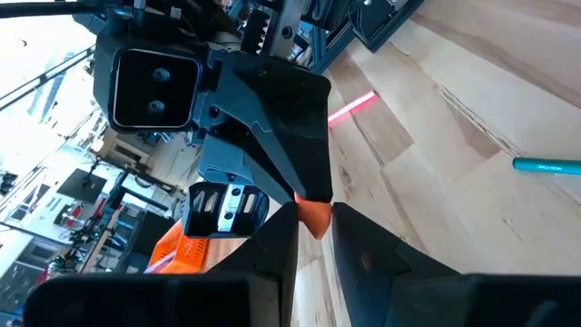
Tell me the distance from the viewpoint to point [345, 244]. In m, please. From where the picture was taken, point [345, 244] is about 0.083 meters away.
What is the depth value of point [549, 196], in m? The depth of point [549, 196] is 0.168 meters.
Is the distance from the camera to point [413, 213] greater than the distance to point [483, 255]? Yes.
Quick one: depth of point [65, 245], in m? The range from the camera to point [65, 245] is 3.471 meters.
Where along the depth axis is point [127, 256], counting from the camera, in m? The estimated depth of point [127, 256] from the camera is 2.994 meters.
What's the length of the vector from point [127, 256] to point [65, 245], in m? In the real scene, point [127, 256] and point [65, 245] are separated by 1.120 meters, point to point.
